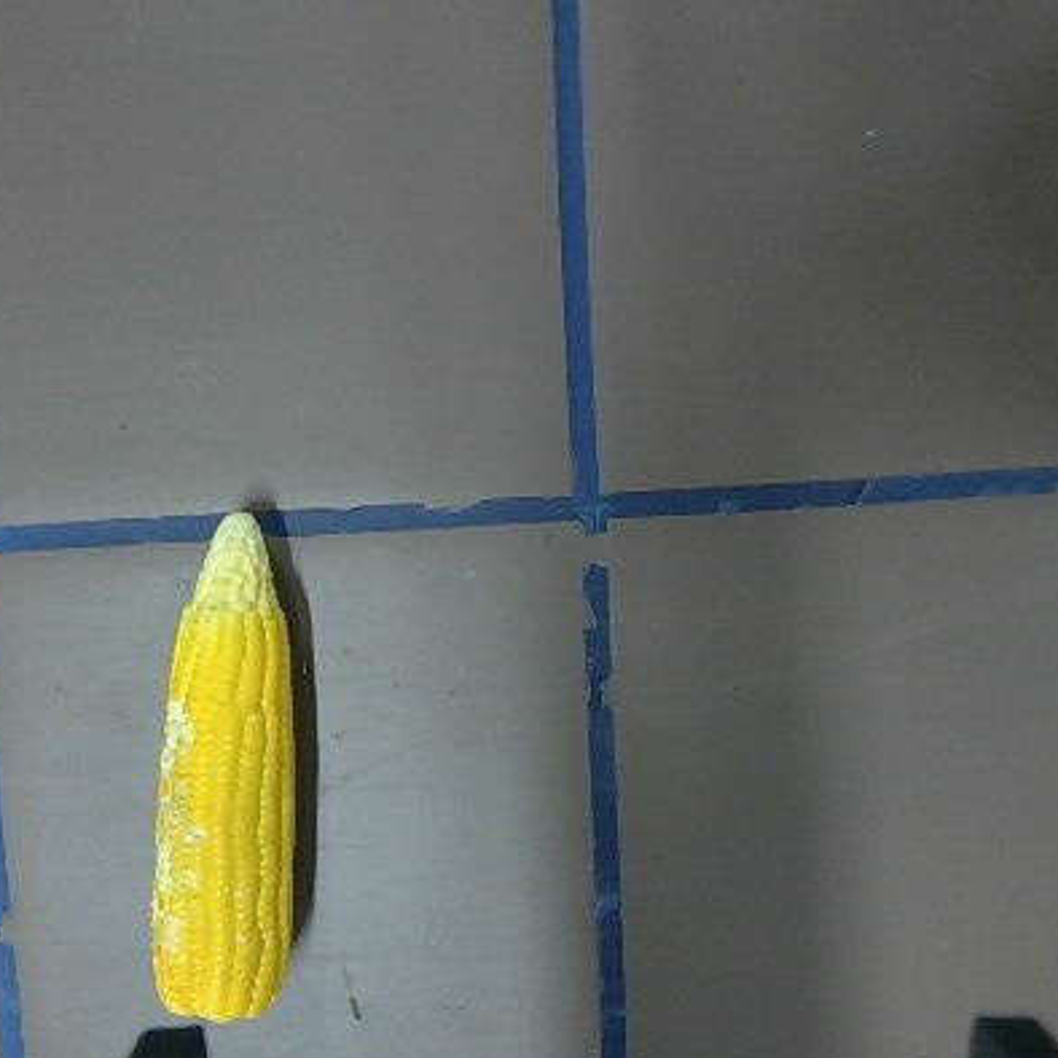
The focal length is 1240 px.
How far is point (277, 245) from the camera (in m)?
0.460
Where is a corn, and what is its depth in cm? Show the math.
Position in the image: (226, 761)
Edges: (218, 1019), (232, 517)
Size in pixels = sqrt((232 - 218)^2 + (1019 - 517)^2) = 502 px
Real size: about 18.2 cm
Distance from the camera = focal length * real size / size in pixels = 1240 * 18.2 / 502 = 45.0 cm
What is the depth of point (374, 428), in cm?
46.9
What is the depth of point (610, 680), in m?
0.481
